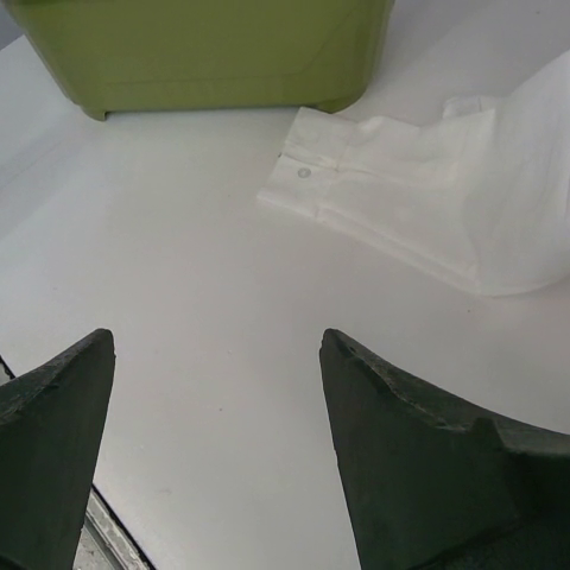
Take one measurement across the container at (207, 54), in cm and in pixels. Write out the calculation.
Actual size: about 30.5 cm
Edge pixels: (42, 60), (379, 60)
Apparent size = 379 - 42 = 337 px
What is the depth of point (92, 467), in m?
0.12
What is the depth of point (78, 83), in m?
0.45
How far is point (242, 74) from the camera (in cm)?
40.4
